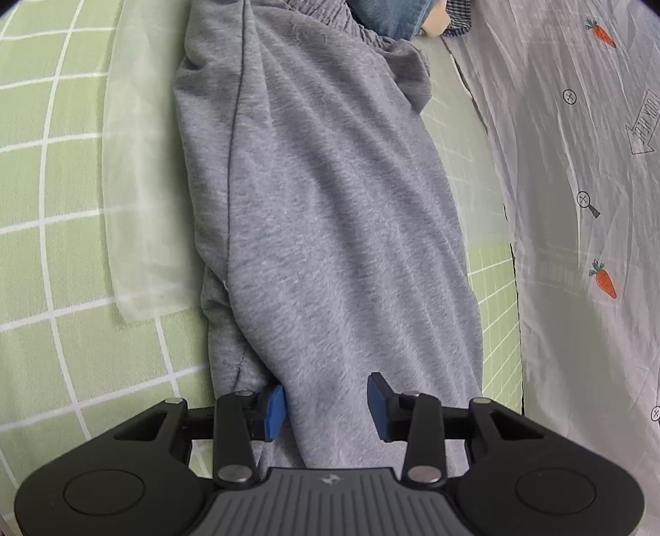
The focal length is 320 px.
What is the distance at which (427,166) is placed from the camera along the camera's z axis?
298 millimetres

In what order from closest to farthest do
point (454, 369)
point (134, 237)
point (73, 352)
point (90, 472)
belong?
point (90, 472) → point (73, 352) → point (134, 237) → point (454, 369)

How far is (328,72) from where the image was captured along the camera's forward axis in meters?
0.20

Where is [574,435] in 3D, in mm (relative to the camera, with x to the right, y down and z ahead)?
(488, 311, 430)

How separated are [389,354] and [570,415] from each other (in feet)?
1.74

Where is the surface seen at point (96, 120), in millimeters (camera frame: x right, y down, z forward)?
(-110, -75, 112)

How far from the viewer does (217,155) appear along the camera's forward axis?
0.436ft

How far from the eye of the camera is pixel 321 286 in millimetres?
170

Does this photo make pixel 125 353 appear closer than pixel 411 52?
Yes

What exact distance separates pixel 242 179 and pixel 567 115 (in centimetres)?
58.2

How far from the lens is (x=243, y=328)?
0.13 metres

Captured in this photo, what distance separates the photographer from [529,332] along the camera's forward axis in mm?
512

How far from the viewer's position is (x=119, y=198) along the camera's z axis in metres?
0.12

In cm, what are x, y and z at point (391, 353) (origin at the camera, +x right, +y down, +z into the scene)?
(4.3, 5.9, 21.5)

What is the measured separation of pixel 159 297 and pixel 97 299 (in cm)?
2.9

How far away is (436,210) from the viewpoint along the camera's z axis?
303 millimetres

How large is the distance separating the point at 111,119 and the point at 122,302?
89 mm

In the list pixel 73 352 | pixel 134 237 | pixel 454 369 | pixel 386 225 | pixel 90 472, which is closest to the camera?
pixel 90 472

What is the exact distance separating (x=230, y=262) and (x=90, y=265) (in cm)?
6.3

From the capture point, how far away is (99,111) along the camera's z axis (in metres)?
0.11

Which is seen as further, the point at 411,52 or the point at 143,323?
the point at 411,52

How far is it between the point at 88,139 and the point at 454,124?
1.419ft

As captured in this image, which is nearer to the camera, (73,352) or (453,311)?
(73,352)
